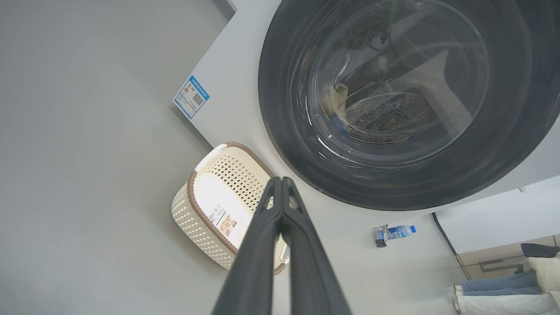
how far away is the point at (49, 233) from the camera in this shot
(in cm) Looks like 32.6 centimetres.
